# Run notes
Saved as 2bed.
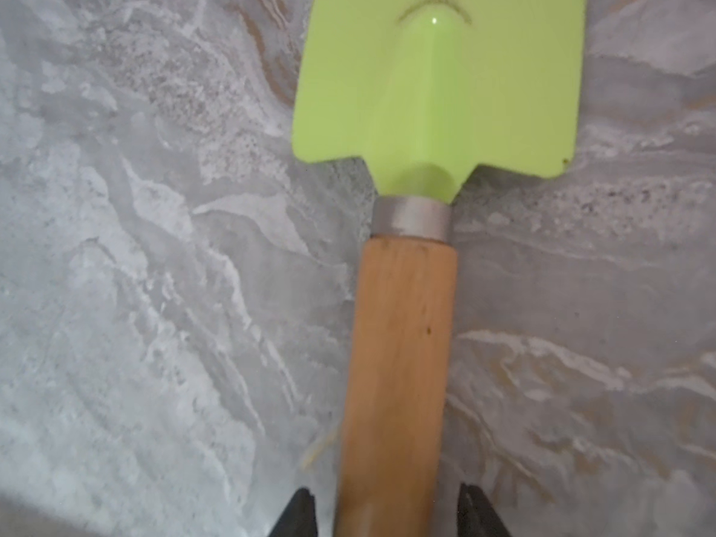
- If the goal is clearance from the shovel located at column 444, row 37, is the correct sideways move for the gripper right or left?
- Left
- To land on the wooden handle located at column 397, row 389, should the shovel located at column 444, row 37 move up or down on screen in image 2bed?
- Down
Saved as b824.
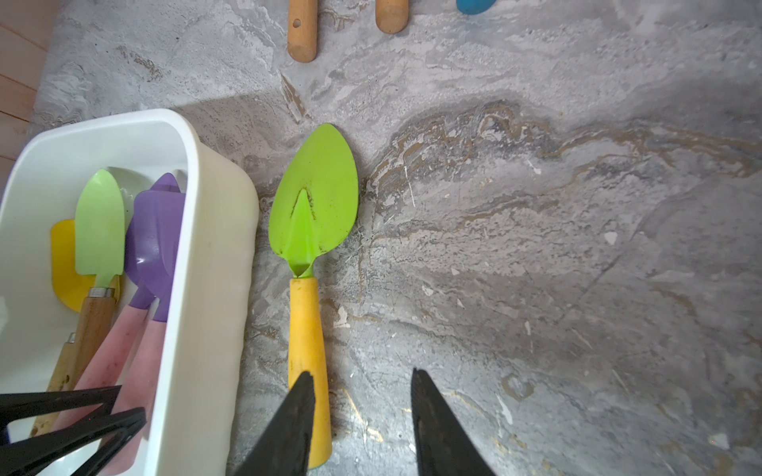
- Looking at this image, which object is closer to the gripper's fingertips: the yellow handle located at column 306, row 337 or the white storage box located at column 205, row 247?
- The yellow handle
